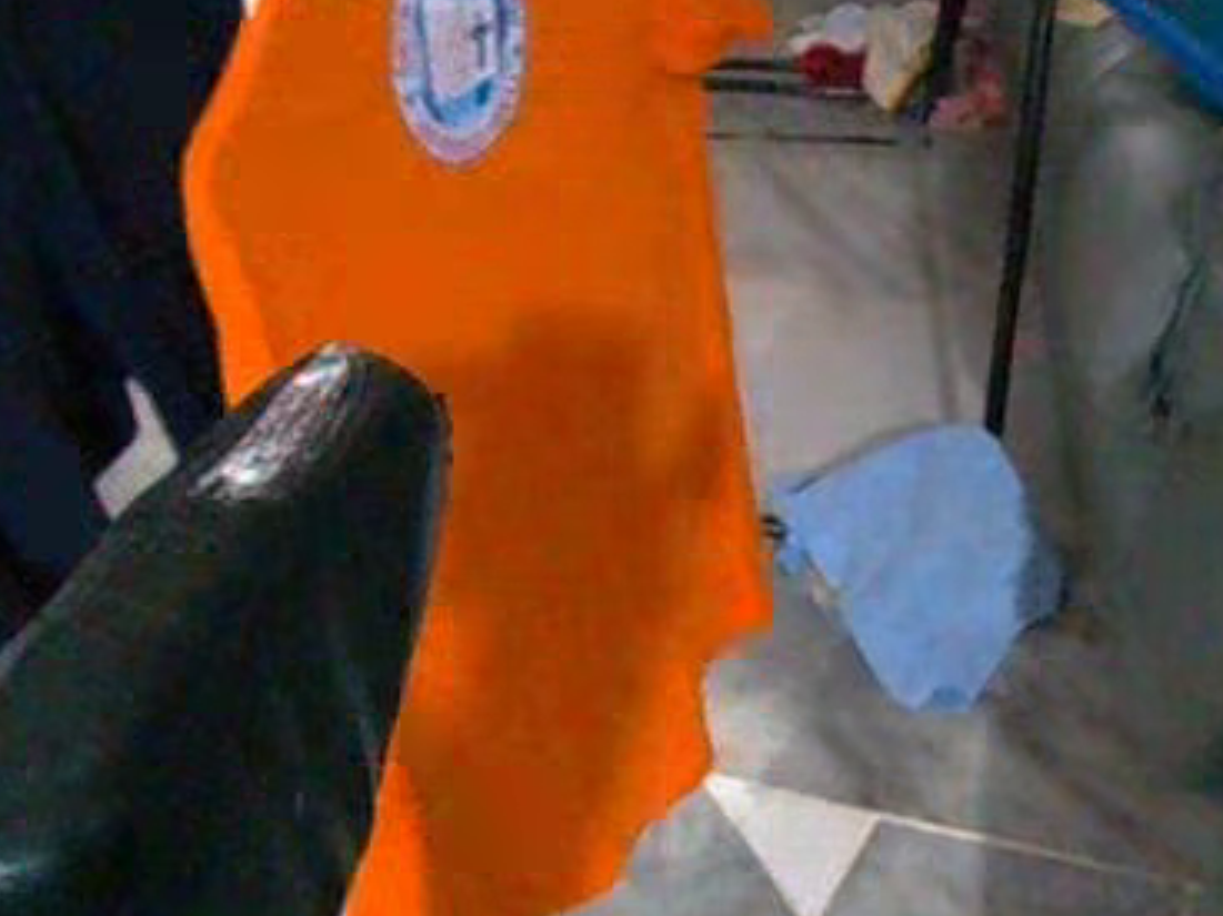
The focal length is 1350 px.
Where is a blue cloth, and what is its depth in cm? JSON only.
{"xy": [931, 557], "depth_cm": 109.7}
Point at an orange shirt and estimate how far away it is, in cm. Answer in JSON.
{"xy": [451, 151], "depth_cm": 45.8}
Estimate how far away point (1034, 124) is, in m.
1.045
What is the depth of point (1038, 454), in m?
1.166
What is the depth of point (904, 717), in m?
1.056
